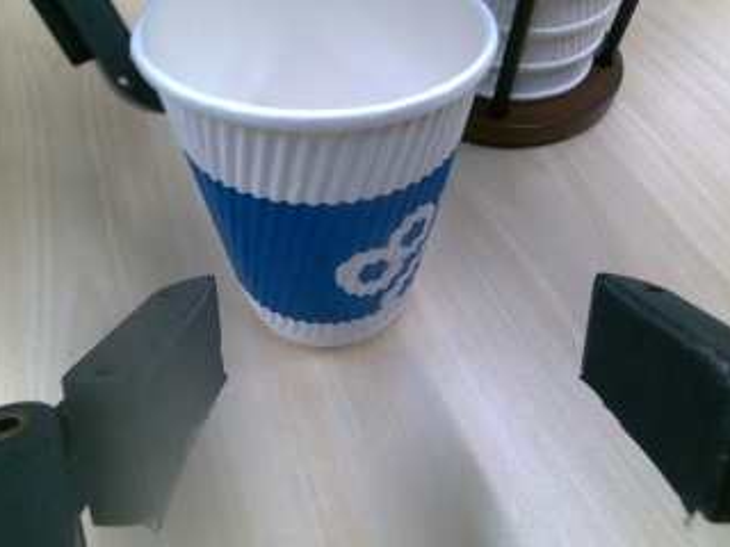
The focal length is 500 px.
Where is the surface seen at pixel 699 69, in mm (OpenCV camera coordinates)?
(163, -100, 242)

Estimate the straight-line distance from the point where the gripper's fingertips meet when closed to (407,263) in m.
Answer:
0.03

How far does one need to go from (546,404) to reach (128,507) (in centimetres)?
12.8

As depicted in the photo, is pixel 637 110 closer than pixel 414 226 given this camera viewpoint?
No

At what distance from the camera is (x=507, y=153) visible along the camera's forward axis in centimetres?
21.4

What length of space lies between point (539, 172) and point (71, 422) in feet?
0.63

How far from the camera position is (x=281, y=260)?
0.410ft

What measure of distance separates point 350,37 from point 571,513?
0.15 m

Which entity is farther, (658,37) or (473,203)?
(658,37)

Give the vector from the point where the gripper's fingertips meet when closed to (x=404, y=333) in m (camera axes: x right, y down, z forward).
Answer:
(0.006, 0.014, 0.059)

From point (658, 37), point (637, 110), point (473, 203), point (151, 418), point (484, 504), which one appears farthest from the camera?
point (658, 37)

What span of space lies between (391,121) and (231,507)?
0.386 feet

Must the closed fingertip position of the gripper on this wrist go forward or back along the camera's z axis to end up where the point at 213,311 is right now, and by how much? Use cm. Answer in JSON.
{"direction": "back", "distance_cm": 2.0}

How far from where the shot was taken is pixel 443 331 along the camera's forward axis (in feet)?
0.56

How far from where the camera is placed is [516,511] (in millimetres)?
143

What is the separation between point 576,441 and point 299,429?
85 mm

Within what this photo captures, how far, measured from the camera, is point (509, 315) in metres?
0.17

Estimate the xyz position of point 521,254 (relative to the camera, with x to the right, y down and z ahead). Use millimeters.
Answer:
(59, -7, 188)

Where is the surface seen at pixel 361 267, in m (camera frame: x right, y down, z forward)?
(-0.001, -0.001, 0.128)

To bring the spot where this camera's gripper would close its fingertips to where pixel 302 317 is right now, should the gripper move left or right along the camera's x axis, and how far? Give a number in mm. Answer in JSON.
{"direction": "left", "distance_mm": 26}

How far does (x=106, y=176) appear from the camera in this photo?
210 millimetres

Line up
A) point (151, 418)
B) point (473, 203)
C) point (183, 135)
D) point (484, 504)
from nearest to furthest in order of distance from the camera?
1. point (151, 418)
2. point (183, 135)
3. point (484, 504)
4. point (473, 203)

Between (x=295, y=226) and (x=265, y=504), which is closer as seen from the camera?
(x=295, y=226)

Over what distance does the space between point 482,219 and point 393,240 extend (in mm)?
83

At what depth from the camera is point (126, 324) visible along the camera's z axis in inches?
3.07

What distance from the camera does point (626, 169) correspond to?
20.9cm

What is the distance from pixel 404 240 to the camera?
5.01 inches
